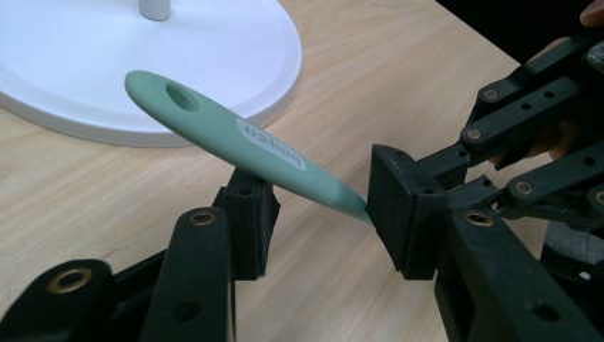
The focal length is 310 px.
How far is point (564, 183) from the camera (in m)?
0.109
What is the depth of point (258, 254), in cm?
8.2
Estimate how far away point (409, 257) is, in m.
0.083
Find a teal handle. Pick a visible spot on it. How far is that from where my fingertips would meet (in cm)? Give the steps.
Where the fingertips would meet: pixel (329, 176), depth ≈ 11.2 cm
Teal handle: pixel (198, 118), depth ≈ 7.3 cm
Forward = object depth - fingertip depth = 7.3 - 11.2 = -3.9 cm
Right of the fingertips ≈ -3.4 cm
Down from the fingertips ≈ -1.4 cm
Total distance = √(forward² + right² + down²) = √((-3.9)² + (-3.4)² + (-1.4)²) = 5.4 cm
